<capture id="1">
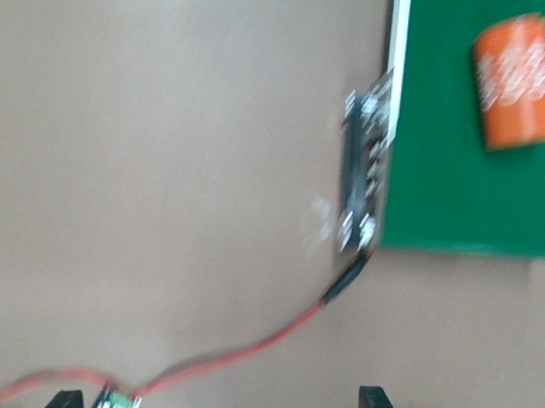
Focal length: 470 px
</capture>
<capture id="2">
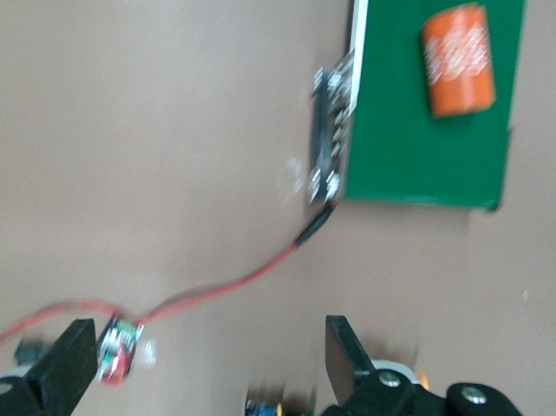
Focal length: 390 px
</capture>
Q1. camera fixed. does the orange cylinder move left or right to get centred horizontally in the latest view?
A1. left

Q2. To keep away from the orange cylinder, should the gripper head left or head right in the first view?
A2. left

